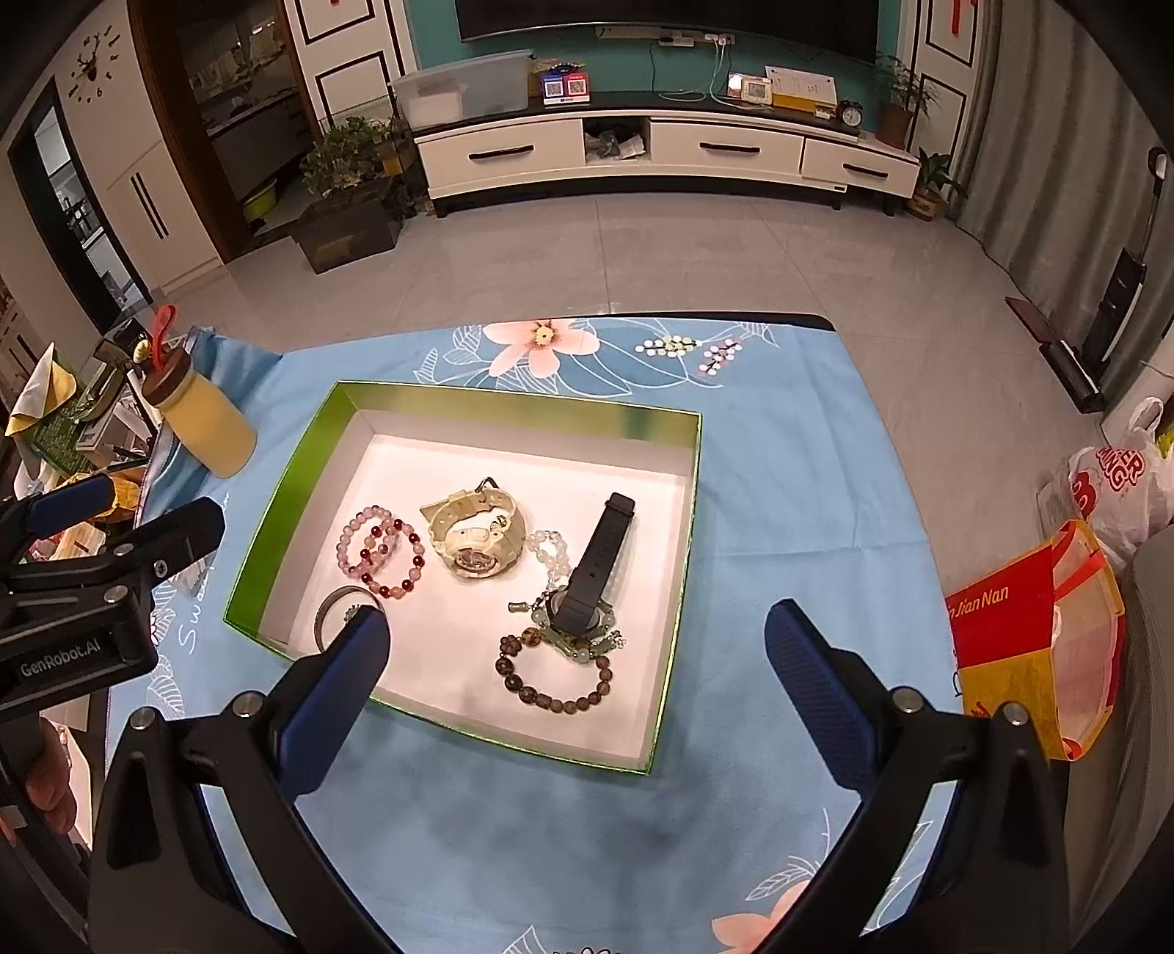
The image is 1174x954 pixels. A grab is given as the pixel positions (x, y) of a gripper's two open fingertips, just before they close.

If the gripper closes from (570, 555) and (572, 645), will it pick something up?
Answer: No

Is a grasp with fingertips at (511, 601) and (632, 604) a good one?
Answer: Yes

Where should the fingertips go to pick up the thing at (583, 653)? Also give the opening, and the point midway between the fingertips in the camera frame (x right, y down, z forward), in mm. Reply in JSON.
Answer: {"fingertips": [[525, 598], [619, 599]], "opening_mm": 60, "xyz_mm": [-5, 77, 279]}

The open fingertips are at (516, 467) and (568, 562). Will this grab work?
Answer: No

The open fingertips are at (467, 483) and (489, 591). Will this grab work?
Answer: Yes

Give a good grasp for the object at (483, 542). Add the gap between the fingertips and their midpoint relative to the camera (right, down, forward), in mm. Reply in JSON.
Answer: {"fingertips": [[429, 565], [528, 498]], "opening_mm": 85, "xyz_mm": [-70, 37, 306]}

